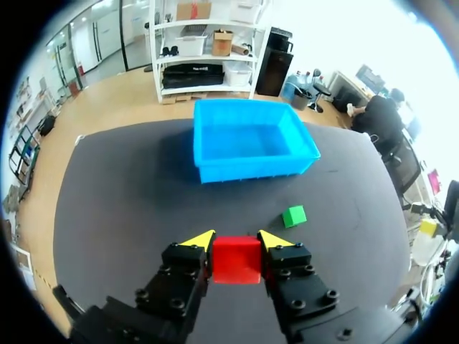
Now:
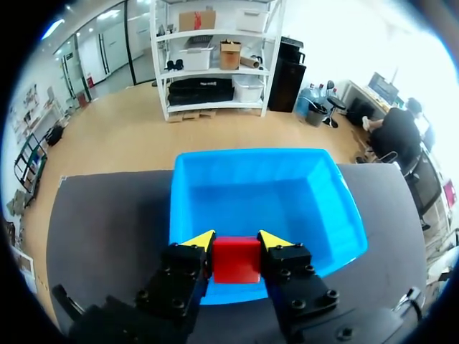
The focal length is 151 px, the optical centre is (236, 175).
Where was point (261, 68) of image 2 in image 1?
[250, 55]
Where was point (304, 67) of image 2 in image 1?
[291, 56]
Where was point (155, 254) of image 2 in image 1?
[173, 168]
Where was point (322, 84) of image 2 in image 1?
[309, 72]
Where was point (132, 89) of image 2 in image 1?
[123, 76]
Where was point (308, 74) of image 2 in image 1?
[294, 62]
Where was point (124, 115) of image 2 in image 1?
[118, 99]
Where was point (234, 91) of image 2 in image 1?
[225, 75]
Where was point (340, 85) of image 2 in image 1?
[328, 75]
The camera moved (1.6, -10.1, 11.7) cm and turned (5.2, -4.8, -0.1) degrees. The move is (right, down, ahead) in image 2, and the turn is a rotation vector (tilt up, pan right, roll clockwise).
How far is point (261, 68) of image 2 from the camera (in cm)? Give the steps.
Same point in image 1: (250, 55)
Lens distortion: too large to triangulate
Estimated depth ≈ 122.3 cm
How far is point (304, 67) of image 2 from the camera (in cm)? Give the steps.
Same point in image 1: (291, 56)
Lens distortion: too large to triangulate
Estimated depth ≈ 123.3 cm
